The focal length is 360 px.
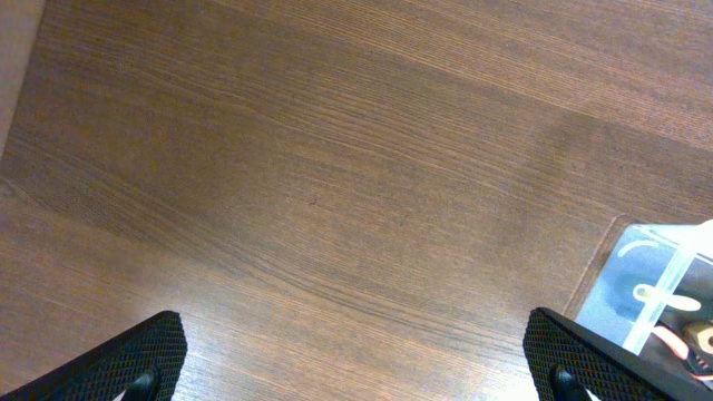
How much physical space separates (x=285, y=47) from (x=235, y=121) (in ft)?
0.320

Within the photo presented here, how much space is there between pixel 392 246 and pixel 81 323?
1.200 ft

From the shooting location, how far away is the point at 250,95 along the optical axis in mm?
394

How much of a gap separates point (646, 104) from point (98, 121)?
59.0 cm

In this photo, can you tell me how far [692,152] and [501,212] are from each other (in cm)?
19.7

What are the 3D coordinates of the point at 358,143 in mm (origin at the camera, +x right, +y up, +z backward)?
(1, 62, -385)

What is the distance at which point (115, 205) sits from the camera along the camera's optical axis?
406mm

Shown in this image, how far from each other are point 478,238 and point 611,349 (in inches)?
12.45

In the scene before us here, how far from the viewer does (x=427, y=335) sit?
38.0 centimetres

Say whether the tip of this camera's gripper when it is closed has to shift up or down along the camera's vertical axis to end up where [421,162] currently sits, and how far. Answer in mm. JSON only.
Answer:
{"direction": "up", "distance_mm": 75}

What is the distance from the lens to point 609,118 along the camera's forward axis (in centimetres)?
36.6

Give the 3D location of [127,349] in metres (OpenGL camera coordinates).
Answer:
(-0.047, -0.030, -0.073)

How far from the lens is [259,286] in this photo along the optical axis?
394 millimetres

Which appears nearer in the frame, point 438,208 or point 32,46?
point 438,208

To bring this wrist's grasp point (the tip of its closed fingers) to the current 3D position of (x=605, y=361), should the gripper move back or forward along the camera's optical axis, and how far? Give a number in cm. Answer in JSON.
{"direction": "back", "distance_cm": 2.9}

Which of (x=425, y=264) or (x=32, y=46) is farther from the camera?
(x=32, y=46)

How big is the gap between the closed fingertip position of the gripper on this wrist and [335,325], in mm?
310

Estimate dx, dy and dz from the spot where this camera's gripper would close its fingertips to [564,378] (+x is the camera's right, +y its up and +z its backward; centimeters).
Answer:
(4.8, -0.6, 1.4)

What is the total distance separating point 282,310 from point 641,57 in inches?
17.93

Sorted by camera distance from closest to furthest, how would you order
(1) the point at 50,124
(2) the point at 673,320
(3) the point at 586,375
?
(3) the point at 586,375 → (2) the point at 673,320 → (1) the point at 50,124

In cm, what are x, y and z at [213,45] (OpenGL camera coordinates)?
(-15.9, 17.3, -39.7)

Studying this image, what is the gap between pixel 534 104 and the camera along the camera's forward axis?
1.218 feet

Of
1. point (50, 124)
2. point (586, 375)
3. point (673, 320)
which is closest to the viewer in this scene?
point (586, 375)

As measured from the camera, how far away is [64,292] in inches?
16.18

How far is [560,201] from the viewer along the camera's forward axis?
1.213 feet

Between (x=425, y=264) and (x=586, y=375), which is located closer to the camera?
(x=586, y=375)

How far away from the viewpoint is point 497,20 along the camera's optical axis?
1.227 ft
